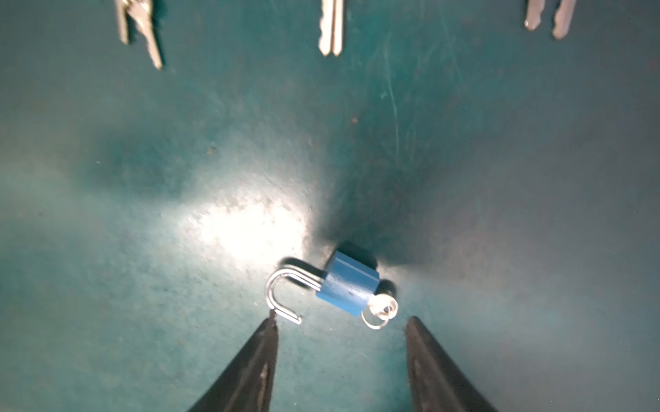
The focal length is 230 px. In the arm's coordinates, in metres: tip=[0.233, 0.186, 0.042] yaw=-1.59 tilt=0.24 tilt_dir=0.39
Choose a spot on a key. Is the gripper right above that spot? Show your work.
Key: at (383, 307)
Where the gripper would land: (343, 297)
Error right in the image ≈ 0.021 m
Error up in the image ≈ -0.014 m
Image right, in the arm's axes = (cos(yaw), sin(yaw)) = (cos(-1.59), sin(-1.59)) = (-0.019, -1.000)
Image up, in the arm's axes = (-sin(yaw), cos(yaw)) = (1.000, -0.019)
Move = error right × image right + error up × image up = 0.021 × (-0.019, -1.000) + (-0.014) × (1.000, -0.019) = (-0.014, -0.021) m
Target = tip + move = (0.233, 0.186) + (-0.014, -0.021) = (0.219, 0.165) m
Distance to move = √((-0.014)² + (-0.021)²) = 0.025 m
Lined up (within 0.02 m)? 0.025 ≥ 0.02, so no
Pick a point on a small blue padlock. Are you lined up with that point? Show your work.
Small blue padlock: at (348, 285)
Where the gripper would land: (343, 297)
Error right in the image ≈ 0.002 m
Error up in the image ≈ 0.006 m
Image right, in the arm's axes = (cos(yaw), sin(yaw)) = (cos(-1.59), sin(-1.59)) = (-0.019, -1.000)
Image up, in the arm's axes = (-sin(yaw), cos(yaw)) = (1.000, -0.019)
Move = error right × image right + error up × image up = 0.002 × (-0.019, -1.000) + 0.006 × (1.000, -0.019) = (0.006, -0.002) m
Target = tip + move = (0.233, 0.186) + (0.006, -0.002) = (0.239, 0.184) m
Distance to move = √(0.006² + (-0.002)²) = 0.006 m
Lined up (within 0.02 m)? 0.006 < 0.02, so yes
